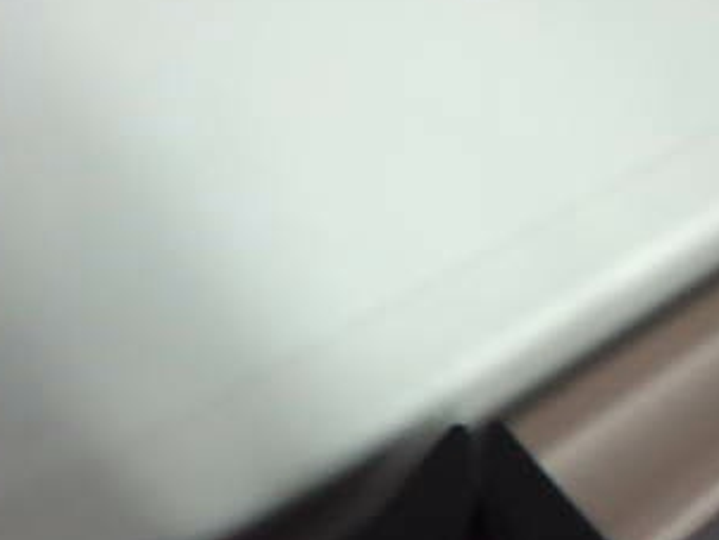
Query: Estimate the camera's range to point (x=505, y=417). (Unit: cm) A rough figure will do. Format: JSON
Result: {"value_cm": 14}
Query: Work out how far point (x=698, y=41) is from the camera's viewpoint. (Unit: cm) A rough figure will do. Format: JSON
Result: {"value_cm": 16}
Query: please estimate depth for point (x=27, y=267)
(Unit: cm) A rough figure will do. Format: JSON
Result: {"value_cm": 13}
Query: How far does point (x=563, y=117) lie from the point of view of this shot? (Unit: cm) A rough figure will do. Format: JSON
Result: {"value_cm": 15}
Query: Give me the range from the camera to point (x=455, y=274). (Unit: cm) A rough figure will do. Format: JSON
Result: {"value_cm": 13}
